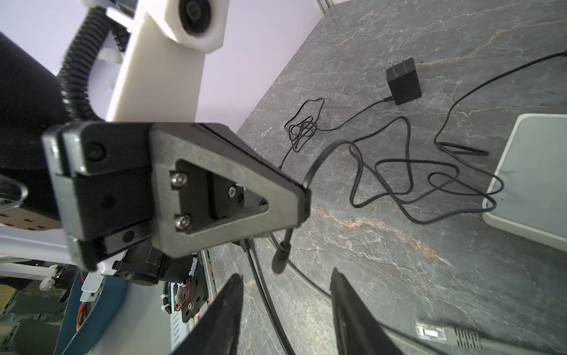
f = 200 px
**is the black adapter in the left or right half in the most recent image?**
right

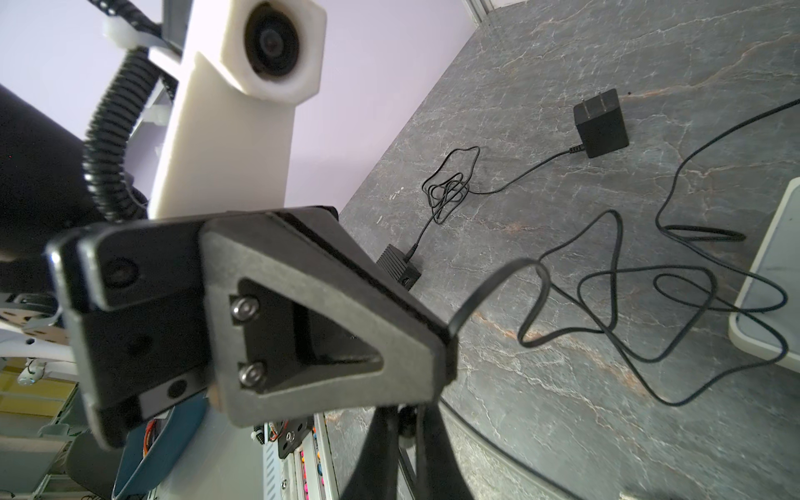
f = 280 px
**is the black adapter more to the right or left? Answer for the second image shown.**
right

